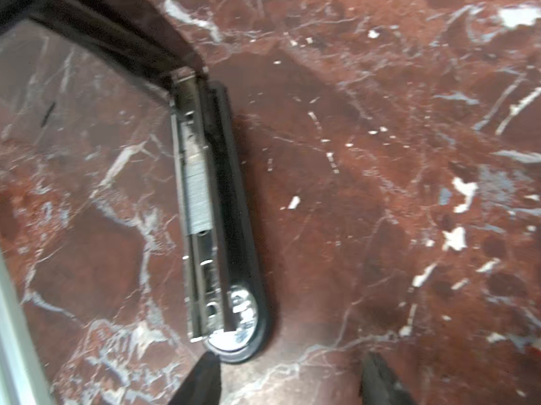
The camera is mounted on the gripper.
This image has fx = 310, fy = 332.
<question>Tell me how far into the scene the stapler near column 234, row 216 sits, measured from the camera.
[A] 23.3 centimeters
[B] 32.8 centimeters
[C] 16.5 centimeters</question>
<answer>[C] 16.5 centimeters</answer>
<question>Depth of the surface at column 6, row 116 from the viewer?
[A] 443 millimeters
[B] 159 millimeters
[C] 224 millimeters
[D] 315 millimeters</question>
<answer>[D] 315 millimeters</answer>
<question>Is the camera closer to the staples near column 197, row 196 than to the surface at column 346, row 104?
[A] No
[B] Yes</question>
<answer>[B] Yes</answer>
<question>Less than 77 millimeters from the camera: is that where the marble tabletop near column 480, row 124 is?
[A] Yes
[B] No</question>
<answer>[B] No</answer>
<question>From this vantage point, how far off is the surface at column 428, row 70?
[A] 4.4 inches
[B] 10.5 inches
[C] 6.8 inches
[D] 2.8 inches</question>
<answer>[C] 6.8 inches</answer>
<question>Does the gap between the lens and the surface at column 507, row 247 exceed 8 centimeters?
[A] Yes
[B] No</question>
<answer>[A] Yes</answer>
